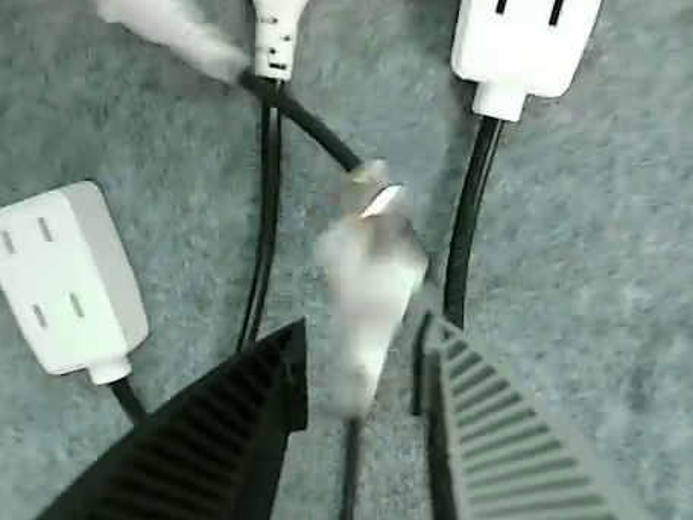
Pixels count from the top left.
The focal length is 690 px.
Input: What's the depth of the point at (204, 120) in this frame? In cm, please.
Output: 19.0 centimeters
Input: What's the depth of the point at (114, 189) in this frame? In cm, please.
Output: 19.7 centimeters
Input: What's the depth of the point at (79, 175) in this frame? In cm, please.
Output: 19.7 centimeters
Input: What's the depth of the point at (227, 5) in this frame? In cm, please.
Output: 18.3 centimeters
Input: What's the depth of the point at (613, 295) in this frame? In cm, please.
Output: 18.3 centimeters
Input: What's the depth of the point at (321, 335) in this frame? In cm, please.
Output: 19.7 centimeters
